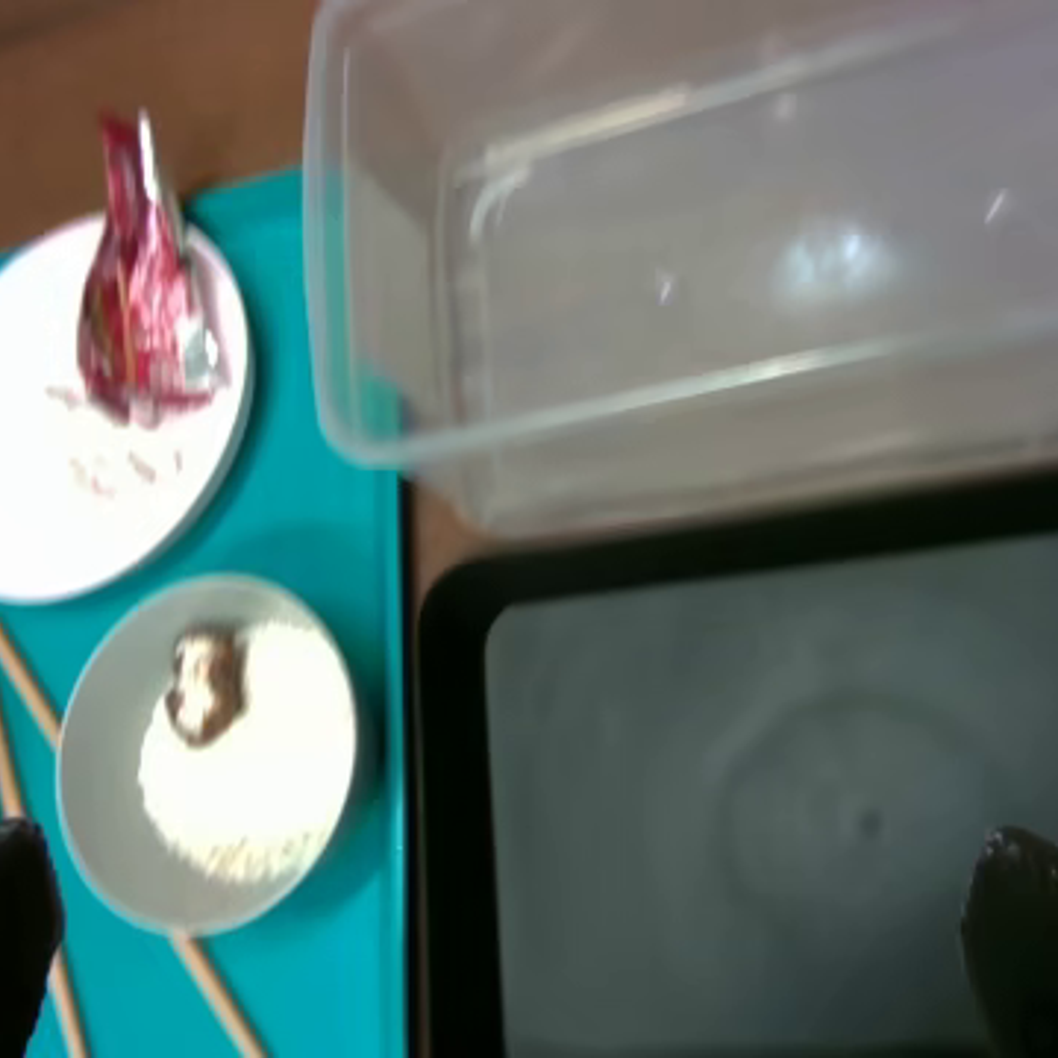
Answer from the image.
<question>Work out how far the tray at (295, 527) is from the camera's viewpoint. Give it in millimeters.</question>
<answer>396 millimeters.</answer>
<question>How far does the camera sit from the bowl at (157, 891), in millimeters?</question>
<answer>331 millimeters.</answer>
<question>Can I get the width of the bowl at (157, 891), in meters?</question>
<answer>0.110 meters.</answer>
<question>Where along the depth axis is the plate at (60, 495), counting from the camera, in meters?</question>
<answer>0.435 meters.</answer>
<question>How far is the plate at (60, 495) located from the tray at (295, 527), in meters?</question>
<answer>0.124 meters.</answer>
